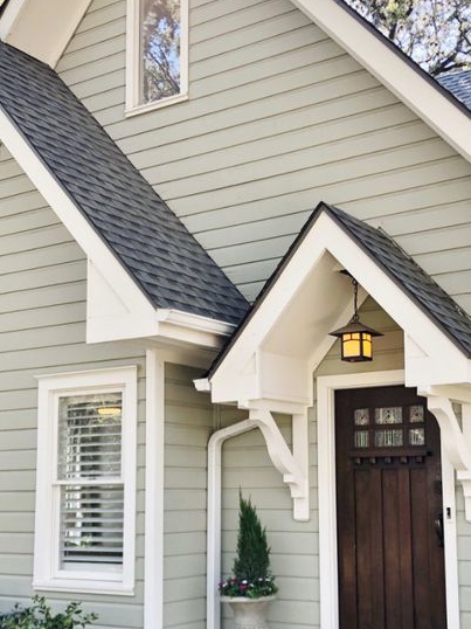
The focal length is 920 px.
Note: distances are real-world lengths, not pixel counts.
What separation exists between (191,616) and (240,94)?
4.06 m

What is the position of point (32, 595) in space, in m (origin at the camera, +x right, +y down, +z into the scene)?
(-1.59, 2.20, 7.08)

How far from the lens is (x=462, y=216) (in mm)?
6178

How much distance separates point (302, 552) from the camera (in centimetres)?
647

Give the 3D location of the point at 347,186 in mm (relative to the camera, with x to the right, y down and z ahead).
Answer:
(822, -931, 6757)

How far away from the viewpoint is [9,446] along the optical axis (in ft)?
24.6

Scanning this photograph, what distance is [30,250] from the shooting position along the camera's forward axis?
25.1 ft

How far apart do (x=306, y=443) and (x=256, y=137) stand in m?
2.45

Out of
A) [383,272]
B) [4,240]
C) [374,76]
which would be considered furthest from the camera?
[4,240]

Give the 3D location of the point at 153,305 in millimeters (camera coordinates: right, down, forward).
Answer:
(-520, -52, 5866)

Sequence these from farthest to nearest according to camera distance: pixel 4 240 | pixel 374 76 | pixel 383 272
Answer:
1. pixel 4 240
2. pixel 374 76
3. pixel 383 272

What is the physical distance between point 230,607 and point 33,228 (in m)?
3.48

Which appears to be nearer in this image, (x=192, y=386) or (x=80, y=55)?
(x=192, y=386)

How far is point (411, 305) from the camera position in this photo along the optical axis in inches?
212

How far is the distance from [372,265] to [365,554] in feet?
7.14

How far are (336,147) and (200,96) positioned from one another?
1.42m

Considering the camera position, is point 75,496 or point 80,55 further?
point 80,55

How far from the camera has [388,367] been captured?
641 cm

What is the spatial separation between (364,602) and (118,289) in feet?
9.15

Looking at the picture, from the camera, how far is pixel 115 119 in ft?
26.9

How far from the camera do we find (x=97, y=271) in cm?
620

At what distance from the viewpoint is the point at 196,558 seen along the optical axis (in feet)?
22.0
